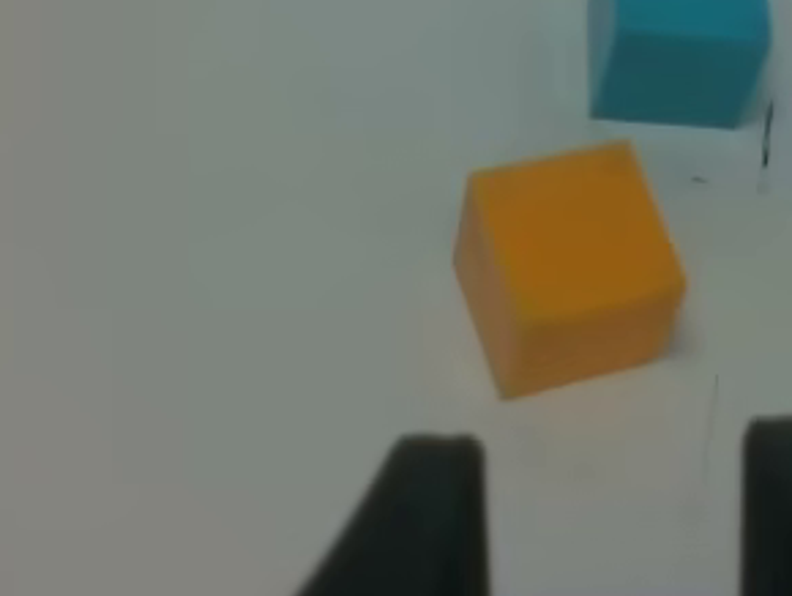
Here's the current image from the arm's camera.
To fit around the orange cube at (572, 263), the fingers should spread 2.0 inches.
Between the sky-blue cube at (681, 15) and the orange cube at (572, 263), the distance is 3.2 inches.
